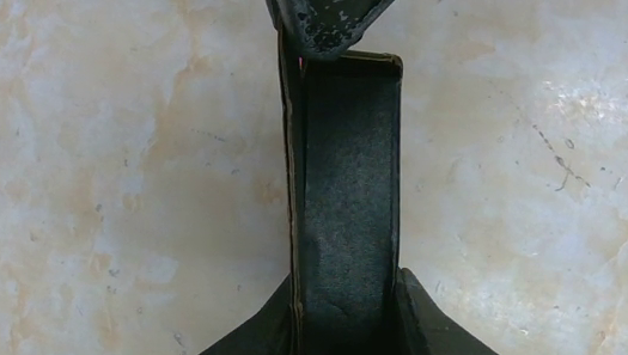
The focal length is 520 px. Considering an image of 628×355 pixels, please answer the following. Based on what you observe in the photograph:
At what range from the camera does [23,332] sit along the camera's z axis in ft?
0.74

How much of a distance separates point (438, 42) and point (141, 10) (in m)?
0.13

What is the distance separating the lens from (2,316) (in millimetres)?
226

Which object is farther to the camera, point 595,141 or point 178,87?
point 178,87

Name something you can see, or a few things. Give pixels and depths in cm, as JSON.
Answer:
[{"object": "paper box", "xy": [351, 167], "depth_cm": 12.5}]

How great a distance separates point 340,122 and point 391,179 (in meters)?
0.02

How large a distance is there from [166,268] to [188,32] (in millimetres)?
99

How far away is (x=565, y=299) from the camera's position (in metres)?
0.19

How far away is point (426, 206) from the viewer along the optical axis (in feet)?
0.67

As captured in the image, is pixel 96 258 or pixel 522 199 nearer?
pixel 522 199

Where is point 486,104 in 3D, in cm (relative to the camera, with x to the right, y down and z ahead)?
(6.9, -2.9, 20.6)

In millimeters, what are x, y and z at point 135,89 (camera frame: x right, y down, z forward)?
(-75, -37, 228)

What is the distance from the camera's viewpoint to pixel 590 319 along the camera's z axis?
192 millimetres

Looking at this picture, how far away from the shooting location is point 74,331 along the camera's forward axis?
22.1 cm

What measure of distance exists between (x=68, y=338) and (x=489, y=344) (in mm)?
175

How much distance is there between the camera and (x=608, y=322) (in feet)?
0.63

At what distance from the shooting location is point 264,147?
21.7cm

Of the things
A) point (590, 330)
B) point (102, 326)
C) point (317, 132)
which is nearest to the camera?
point (317, 132)
